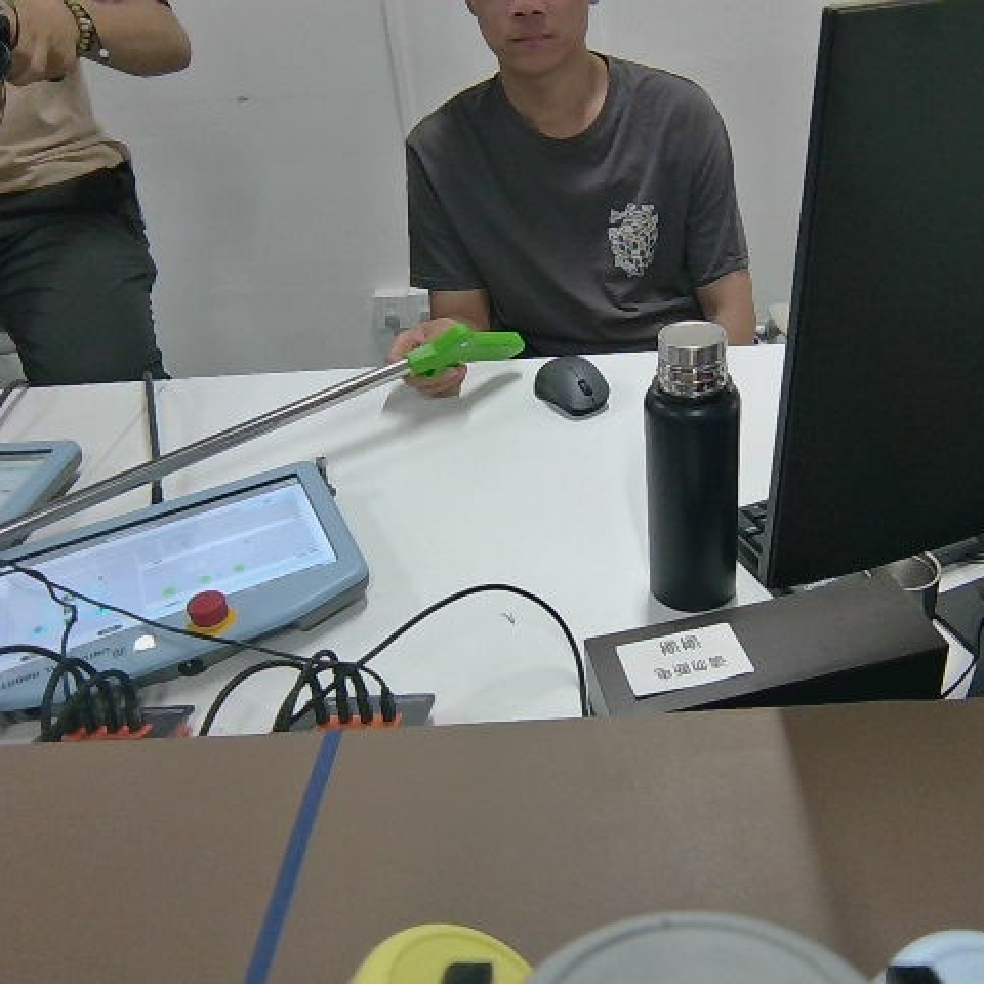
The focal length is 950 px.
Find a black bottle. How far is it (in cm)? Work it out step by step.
Pixel: (693, 404)
Endpoints: (646, 466), (736, 466)
Span in pixels = 736 - 646 = 90 px
True span ≈ 6.6 cm
Depth = focal length · true span / span in pixels = 950 · 6.6 / 90 = 69.7 cm
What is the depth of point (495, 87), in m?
1.276
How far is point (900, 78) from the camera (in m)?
0.403
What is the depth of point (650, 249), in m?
1.323
